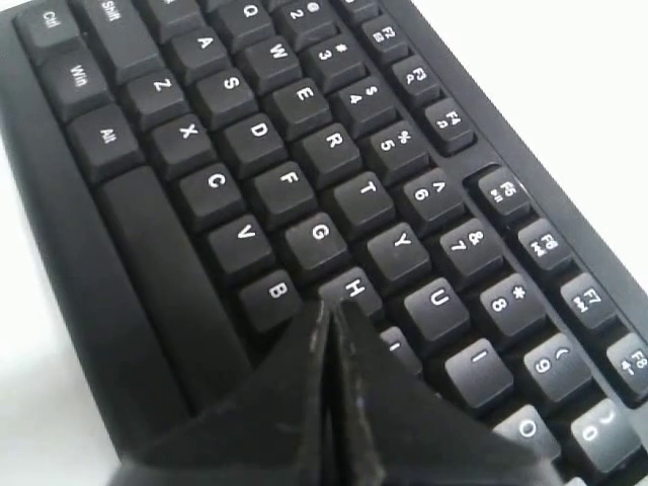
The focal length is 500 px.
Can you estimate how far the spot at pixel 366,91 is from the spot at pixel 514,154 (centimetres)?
5.1
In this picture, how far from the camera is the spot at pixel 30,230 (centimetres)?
15.7
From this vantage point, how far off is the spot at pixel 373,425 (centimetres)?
6.4
